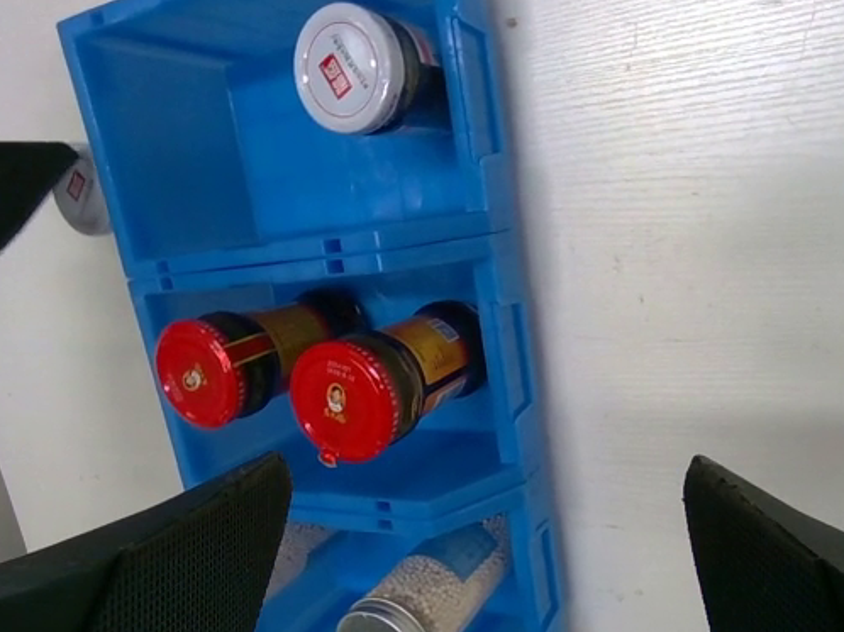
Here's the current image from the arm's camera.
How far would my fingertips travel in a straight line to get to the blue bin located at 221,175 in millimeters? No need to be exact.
423 mm.
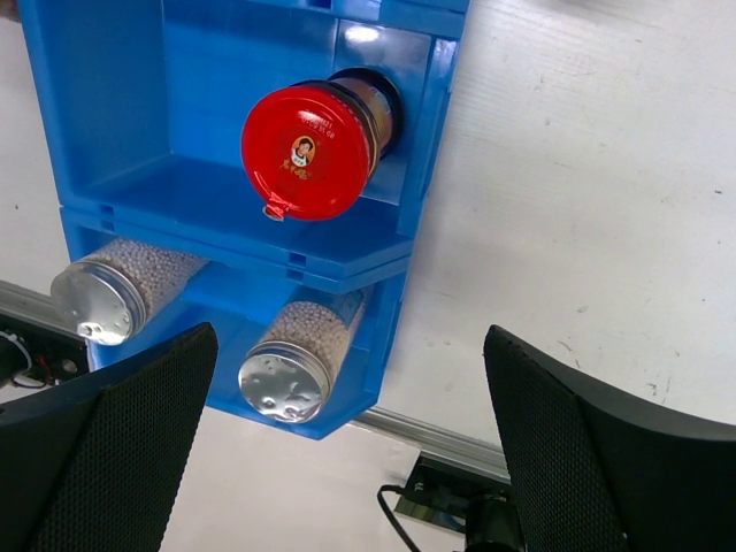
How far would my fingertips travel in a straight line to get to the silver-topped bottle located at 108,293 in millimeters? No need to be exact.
198 mm.
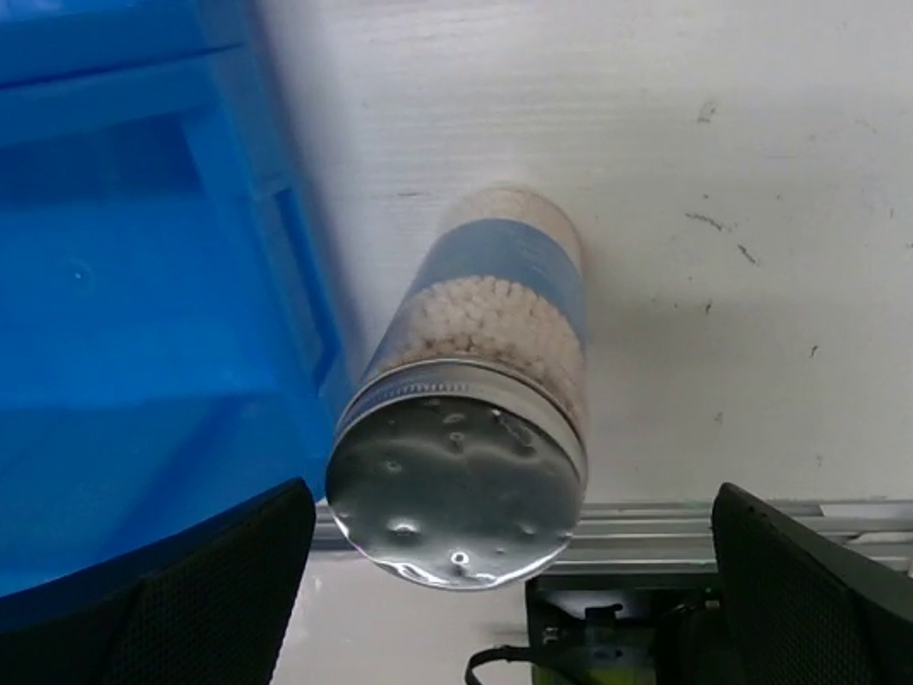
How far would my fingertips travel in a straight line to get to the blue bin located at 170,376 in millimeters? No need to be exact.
230 mm.
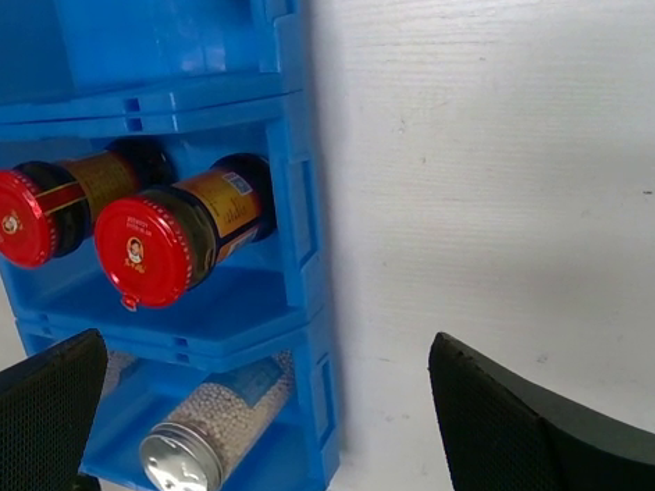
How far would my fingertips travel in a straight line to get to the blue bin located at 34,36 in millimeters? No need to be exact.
389 mm.
